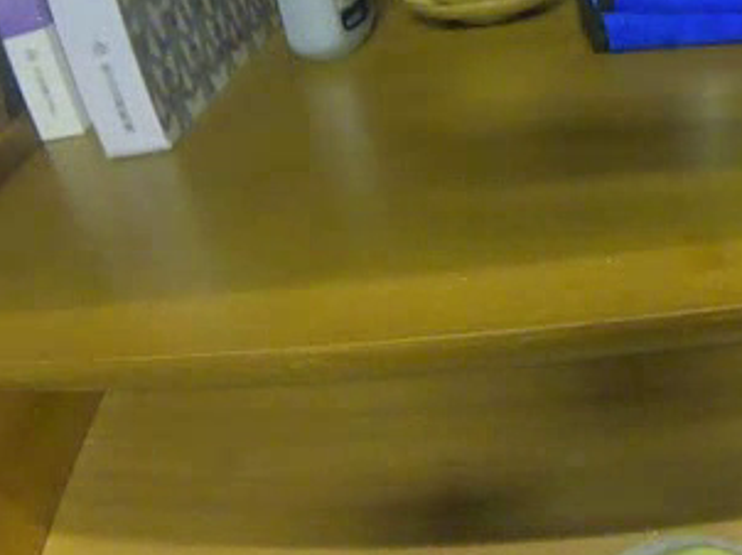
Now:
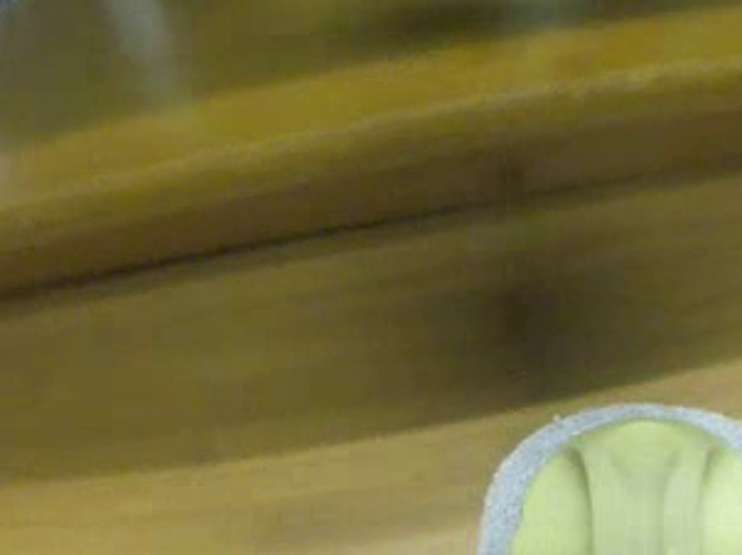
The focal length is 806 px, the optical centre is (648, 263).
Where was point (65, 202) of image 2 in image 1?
[311, 344]
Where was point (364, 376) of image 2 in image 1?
[541, 484]
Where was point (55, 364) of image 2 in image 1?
[237, 437]
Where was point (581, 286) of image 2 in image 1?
[741, 417]
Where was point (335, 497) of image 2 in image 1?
out of view
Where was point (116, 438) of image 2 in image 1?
[299, 515]
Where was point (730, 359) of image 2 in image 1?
out of view
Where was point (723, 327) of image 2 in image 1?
out of view
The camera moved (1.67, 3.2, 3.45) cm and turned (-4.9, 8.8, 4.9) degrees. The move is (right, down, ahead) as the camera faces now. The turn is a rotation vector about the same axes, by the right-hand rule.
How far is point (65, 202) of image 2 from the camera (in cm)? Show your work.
In image 1: (311, 344)
Lens distortion: too large to triangulate
Depth ~ 14.5 cm
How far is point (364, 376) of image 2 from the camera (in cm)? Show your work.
In image 1: (541, 484)
Lens distortion: too large to triangulate
Depth ~ 25.4 cm
